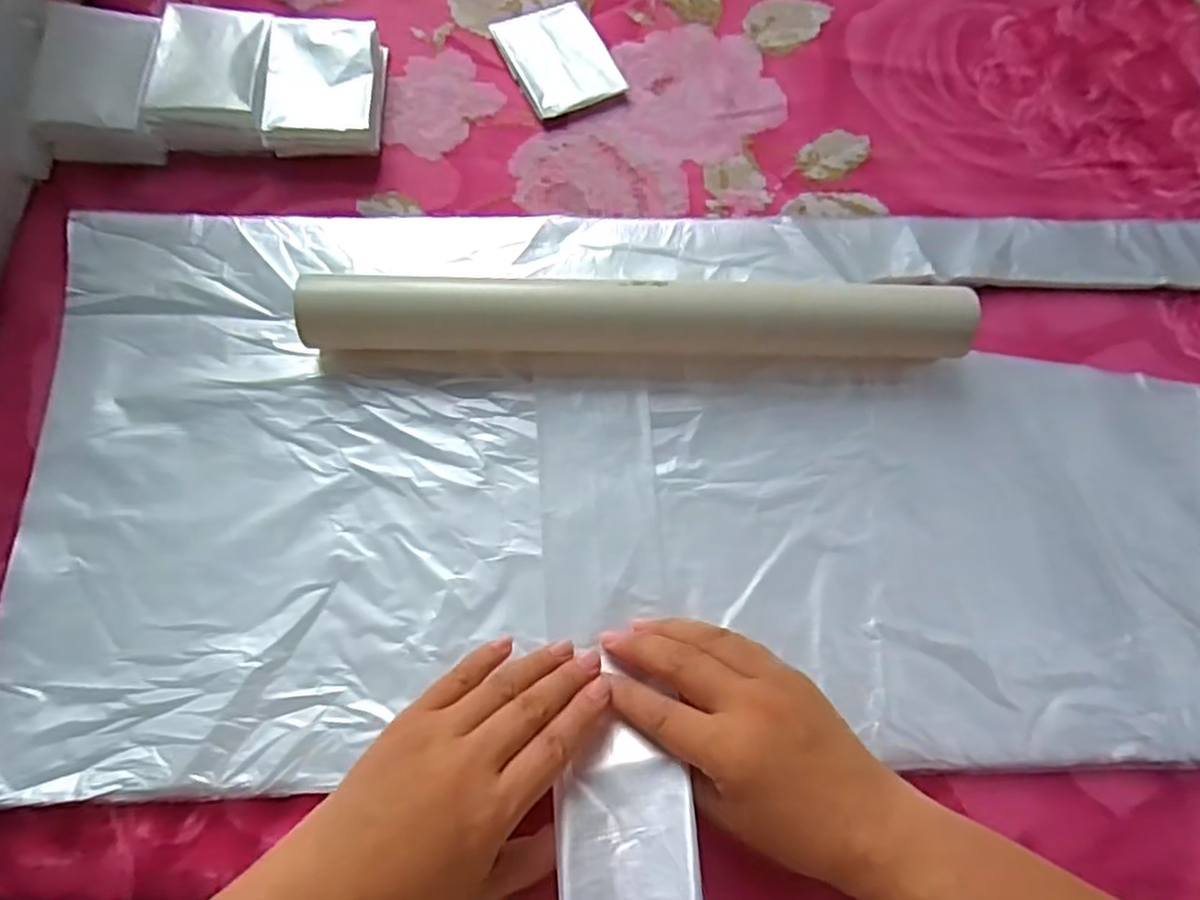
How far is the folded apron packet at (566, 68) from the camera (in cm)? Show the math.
Edge pixels: (531, 12), (584, 109)
Actual size ~ 7.3 cm
Apparent size = sqrt((584 - 531)**2 + (109 - 12)**2) = 111 px
Focal length ~ 690 px
Depth = focal length * actual size / apparent size = 690 * 7.3 / 111 = 45.4 cm
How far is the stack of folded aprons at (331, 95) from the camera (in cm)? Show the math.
Edge pixels: (323, 18), (323, 155)
Actual size ~ 8.5 cm
Apparent size = 155 - 18 = 137 px
Depth = focal length * actual size / apparent size = 690 * 8.5 / 137 = 42.8 cm
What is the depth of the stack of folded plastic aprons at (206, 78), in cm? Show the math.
Edge pixels: (206, 6), (206, 153)
Actual size ~ 9.0 cm
Apparent size = 153 - 6 = 147 px
Depth = focal length * actual size / apparent size = 690 * 9.0 / 147 = 42.2 cm
